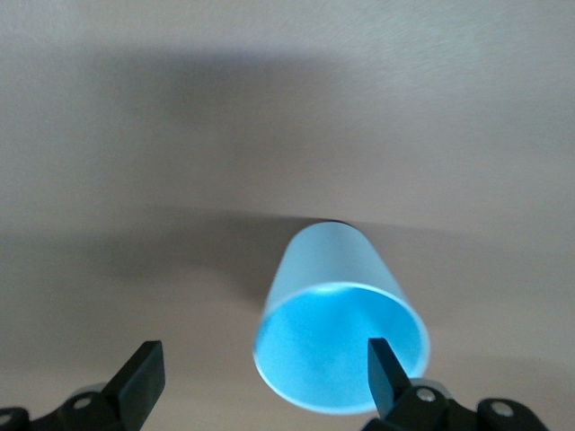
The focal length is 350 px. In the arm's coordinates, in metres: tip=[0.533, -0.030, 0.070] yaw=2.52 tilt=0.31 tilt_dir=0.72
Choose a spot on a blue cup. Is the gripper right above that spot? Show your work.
Blue cup: at (336, 298)
Where the gripper would land: (266, 343)
Offset right in the image ≈ 0.037 m
Offset up in the image ≈ -0.023 m (measured in the arm's xy plane; from this camera angle, the point appears above the landing spot)
Image right, in the arm's axes = (cos(yaw), sin(yaw)) = (cos(2.52), sin(2.52)) = (-0.813, 0.582)
Image up, in the arm's axes = (-sin(yaw), cos(yaw)) = (-0.582, -0.813)
Move = offset right × image right + offset up × image up = 0.037 × (-0.813, 0.582) + (-0.023) × (-0.582, -0.813) = (-0.017, 0.040) m
Goal = tip + move = (0.533, -0.030) + (-0.017, 0.040) = (0.516, 0.010) m
Distance to move = √((-0.017)² + 0.040²) = 0.043 m
Lined up (within 0.02 m)? 0.043 ≥ 0.02, so no
